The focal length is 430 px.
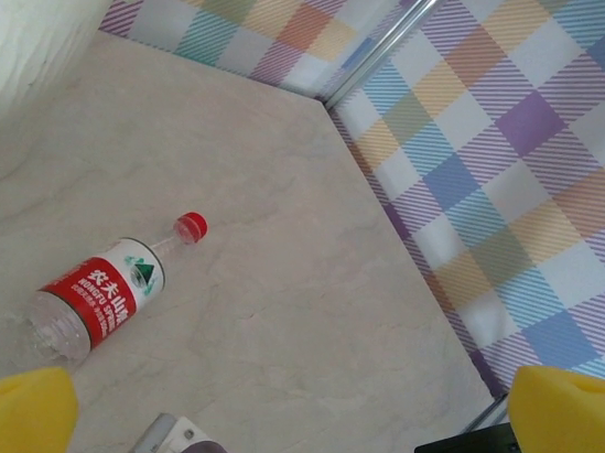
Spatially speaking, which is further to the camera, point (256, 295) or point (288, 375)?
point (256, 295)

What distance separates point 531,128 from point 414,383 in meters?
0.504

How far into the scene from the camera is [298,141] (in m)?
0.820

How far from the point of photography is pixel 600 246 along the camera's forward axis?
72.7cm

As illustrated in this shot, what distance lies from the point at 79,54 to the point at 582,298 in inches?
31.93

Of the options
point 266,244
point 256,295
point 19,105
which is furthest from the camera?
point 266,244

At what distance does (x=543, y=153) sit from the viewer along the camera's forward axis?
780mm

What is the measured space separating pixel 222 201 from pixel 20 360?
1.028ft

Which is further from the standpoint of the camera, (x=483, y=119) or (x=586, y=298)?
(x=483, y=119)

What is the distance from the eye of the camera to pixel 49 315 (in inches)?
12.16

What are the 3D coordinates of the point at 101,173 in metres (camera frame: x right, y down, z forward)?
(-0.224, -0.059, 0.473)

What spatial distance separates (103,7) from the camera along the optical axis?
285 millimetres

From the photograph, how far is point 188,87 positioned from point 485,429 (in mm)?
627

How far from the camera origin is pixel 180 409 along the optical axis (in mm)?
383

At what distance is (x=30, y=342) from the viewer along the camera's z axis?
0.333 metres

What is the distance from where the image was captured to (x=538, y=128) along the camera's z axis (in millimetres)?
785

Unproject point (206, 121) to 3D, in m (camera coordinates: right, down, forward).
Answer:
(-0.148, -0.161, 0.662)

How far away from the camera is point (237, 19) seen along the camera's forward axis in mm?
741

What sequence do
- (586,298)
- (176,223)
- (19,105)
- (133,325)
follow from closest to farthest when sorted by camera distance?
(19,105), (133,325), (176,223), (586,298)

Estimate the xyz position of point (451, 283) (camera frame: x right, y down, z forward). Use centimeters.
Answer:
(30.2, 11.7, 88.9)

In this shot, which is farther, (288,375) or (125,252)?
(288,375)

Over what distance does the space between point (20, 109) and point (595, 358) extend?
87.3cm

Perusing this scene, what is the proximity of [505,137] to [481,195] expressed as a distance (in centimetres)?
11.7
